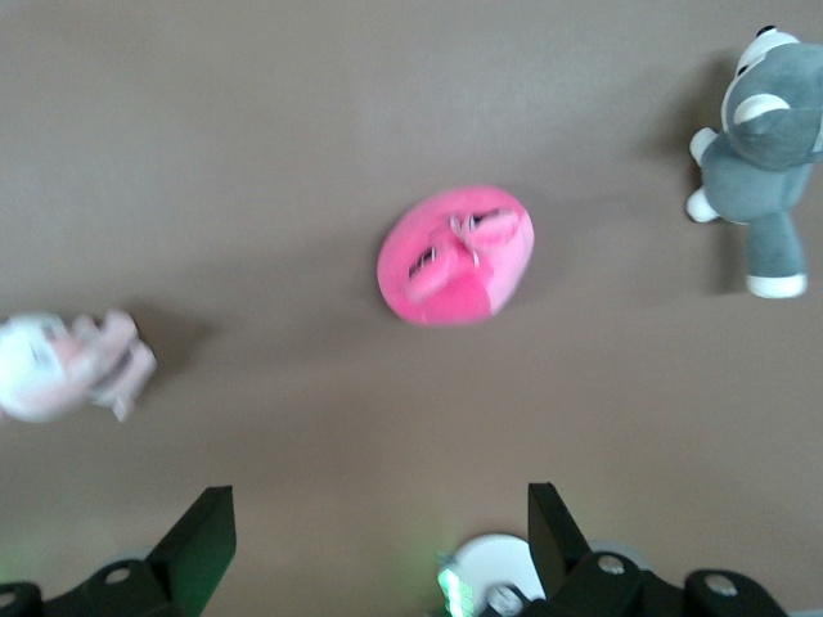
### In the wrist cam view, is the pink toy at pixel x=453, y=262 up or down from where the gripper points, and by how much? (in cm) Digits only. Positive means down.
-6.8

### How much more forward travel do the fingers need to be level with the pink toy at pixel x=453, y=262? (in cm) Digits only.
32.3

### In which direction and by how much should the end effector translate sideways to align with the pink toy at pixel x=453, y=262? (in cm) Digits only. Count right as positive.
5.1

